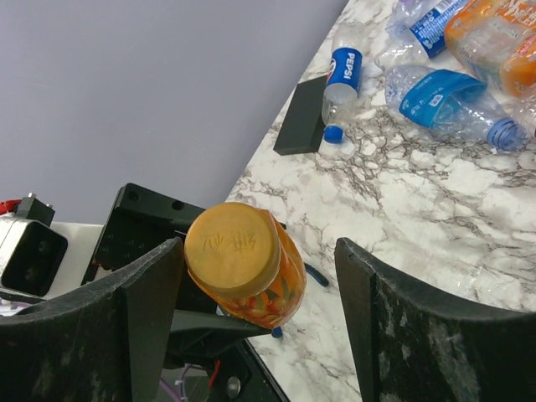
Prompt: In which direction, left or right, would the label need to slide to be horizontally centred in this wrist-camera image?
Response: Left.

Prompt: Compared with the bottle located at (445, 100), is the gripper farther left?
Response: Yes.

